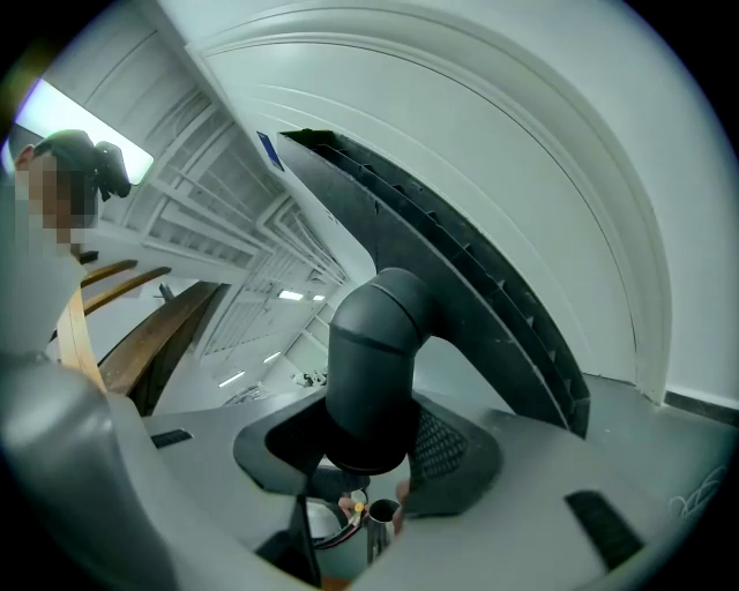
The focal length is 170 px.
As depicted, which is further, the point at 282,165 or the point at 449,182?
the point at 282,165

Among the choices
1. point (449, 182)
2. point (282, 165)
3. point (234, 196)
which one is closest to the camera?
point (449, 182)

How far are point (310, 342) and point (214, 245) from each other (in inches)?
169.50

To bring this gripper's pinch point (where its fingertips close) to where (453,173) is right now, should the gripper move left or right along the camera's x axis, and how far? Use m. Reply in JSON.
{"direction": "right", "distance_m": 0.182}

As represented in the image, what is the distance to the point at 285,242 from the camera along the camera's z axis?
2274mm

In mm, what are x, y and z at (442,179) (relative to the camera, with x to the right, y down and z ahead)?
(164, -271, 333)

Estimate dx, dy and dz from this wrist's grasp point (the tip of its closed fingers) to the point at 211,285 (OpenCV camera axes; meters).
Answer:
(-1.829, -0.212, 1.510)

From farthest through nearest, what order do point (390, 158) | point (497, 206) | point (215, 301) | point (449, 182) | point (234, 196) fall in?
point (215, 301) > point (234, 196) > point (390, 158) > point (449, 182) > point (497, 206)

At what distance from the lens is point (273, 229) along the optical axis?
1.89 metres

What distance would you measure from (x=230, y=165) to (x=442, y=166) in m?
1.88

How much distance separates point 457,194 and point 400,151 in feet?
0.56

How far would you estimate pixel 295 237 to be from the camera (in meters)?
2.35

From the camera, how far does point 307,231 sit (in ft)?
8.14

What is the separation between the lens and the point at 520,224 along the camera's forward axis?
27.6 centimetres

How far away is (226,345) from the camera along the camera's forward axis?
296.9 cm

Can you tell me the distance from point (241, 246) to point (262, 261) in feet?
1.84

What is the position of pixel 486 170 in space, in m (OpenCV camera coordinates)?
(0.214, -0.238, 0.243)

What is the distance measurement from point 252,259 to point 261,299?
1.14 metres

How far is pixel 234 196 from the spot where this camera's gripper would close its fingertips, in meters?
2.13

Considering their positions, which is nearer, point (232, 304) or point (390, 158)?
point (390, 158)

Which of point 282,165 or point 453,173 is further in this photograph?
point 282,165

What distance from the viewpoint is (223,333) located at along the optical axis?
8.704 feet

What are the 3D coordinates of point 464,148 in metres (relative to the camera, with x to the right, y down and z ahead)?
(0.172, -0.275, 0.236)

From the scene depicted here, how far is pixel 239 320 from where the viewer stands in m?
2.87

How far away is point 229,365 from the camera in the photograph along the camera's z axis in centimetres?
336.2

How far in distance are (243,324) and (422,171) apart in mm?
3891
